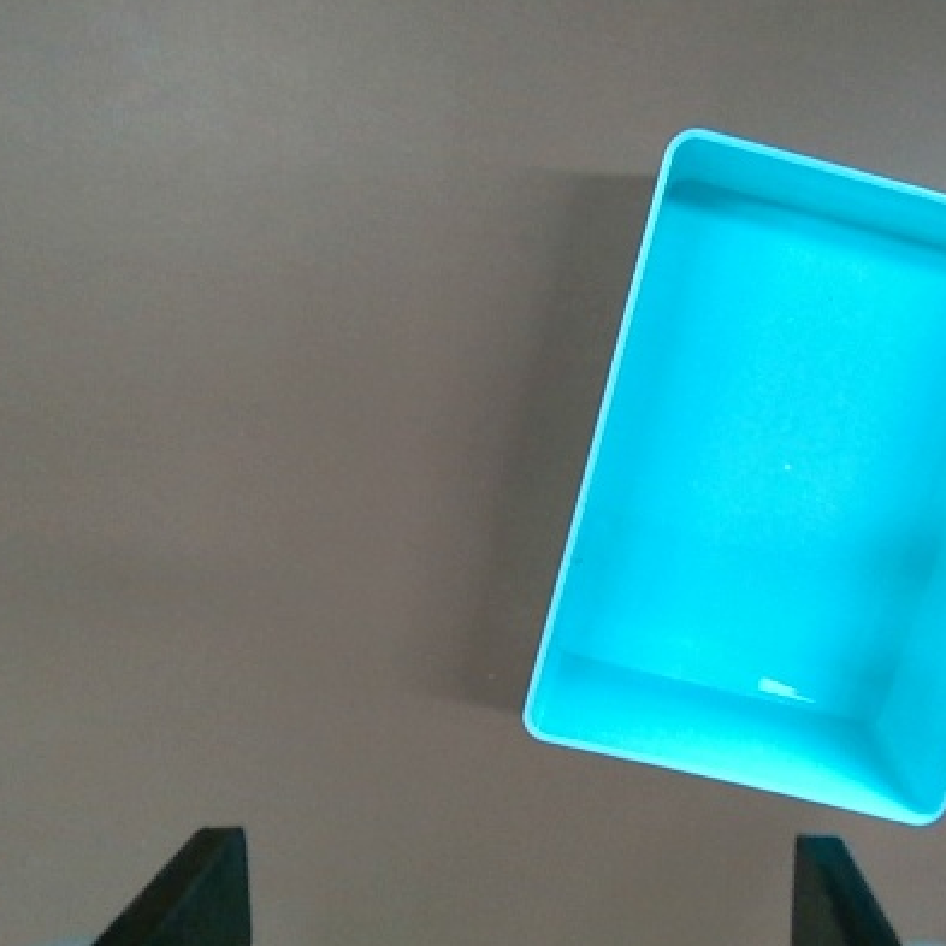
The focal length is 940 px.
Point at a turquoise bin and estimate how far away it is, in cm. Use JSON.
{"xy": [865, 367], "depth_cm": 54.8}
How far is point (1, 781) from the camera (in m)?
0.626
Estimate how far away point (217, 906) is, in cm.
13.8
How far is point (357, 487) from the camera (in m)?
0.571
